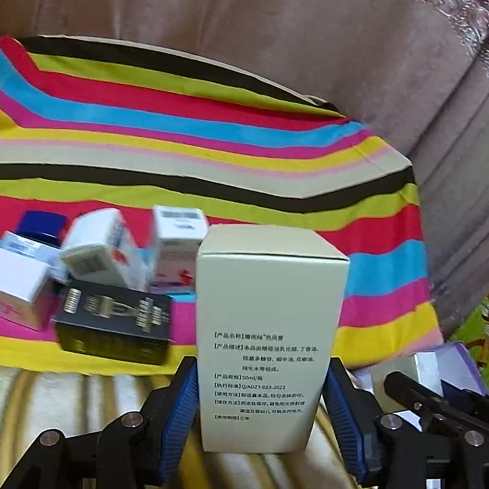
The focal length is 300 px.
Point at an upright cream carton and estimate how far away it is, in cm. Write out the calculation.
Location: (270, 328)
Opposite edges: (197, 338), (334, 341)
Apparent span = sqrt((334 - 197)^2 + (341 - 338)^2) = 137 px
Physical span ≈ 4.8 cm
Distance from the camera = focal length * physical span / apparent span = 300 * 4.8 / 137 = 10.5 cm
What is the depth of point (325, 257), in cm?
9.2
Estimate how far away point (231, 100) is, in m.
0.556
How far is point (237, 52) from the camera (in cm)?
50.2
